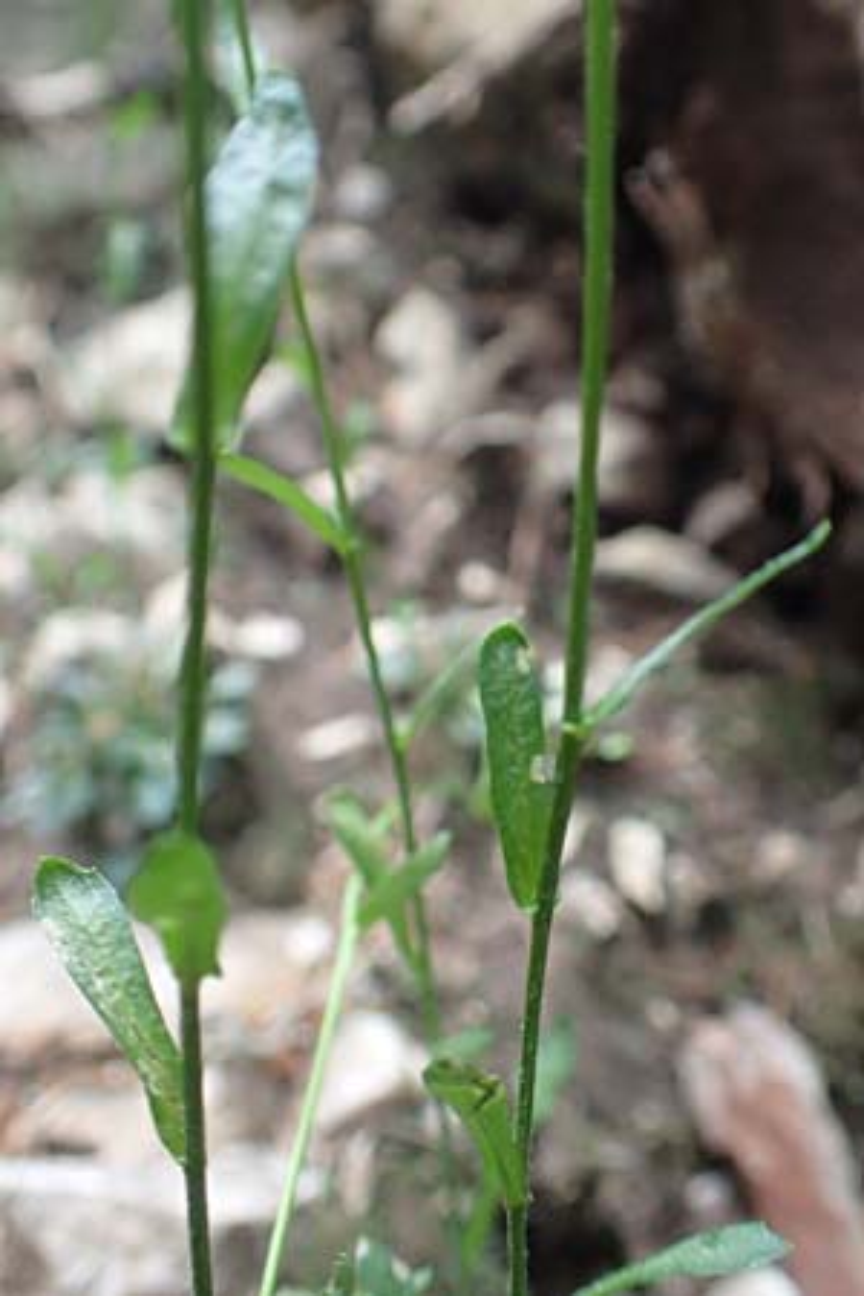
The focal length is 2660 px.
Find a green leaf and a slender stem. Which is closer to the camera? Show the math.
Green leaf: at (252, 246), depth ≈ 25.5 cm
Slender stem: at (387, 712), depth ≈ 34.3 cm
Comparison: 25.5 < 34.3
Answer: green leaf
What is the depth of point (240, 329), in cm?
25.1
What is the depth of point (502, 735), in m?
0.29
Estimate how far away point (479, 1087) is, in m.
0.28
